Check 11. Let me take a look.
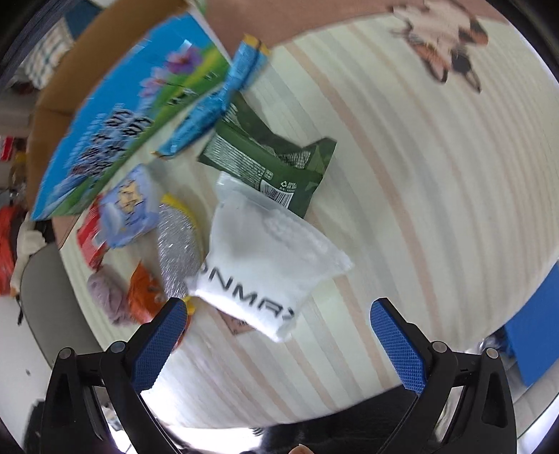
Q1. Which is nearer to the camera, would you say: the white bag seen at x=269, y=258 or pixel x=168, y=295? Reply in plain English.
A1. Of the two, the white bag seen at x=269, y=258 and pixel x=168, y=295, the one nearest the camera is the white bag seen at x=269, y=258.

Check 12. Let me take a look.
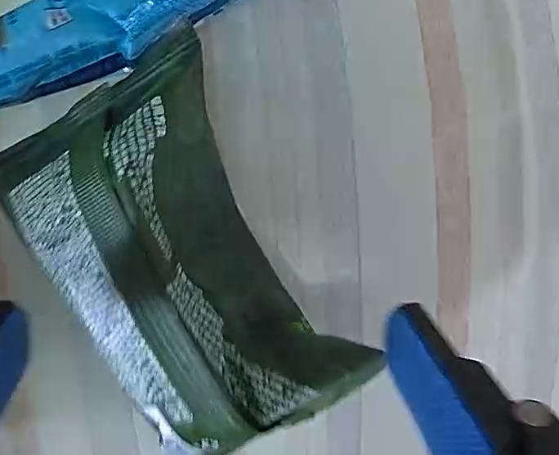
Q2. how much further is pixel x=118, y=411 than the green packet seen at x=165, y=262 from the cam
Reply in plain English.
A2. Taking the green packet seen at x=165, y=262 as the reference, pixel x=118, y=411 is farther away by 41 mm.

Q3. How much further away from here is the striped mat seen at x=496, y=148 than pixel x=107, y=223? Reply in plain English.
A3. In this image, the striped mat seen at x=496, y=148 is behind pixel x=107, y=223 by roughly 45 mm.

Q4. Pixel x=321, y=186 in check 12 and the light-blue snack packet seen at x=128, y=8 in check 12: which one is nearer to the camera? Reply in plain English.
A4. Looking at pixel x=321, y=186 in check 12 and the light-blue snack packet seen at x=128, y=8 in check 12, what sits nearer the lens is the light-blue snack packet seen at x=128, y=8 in check 12.

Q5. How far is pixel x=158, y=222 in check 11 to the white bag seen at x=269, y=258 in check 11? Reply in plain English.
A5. In the real scene, pixel x=158, y=222 in check 11 and the white bag seen at x=269, y=258 in check 11 are separated by 146 mm, point to point.

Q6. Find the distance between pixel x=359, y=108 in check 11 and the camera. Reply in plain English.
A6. From the lens, pixel x=359, y=108 in check 11 is about 204 mm away.

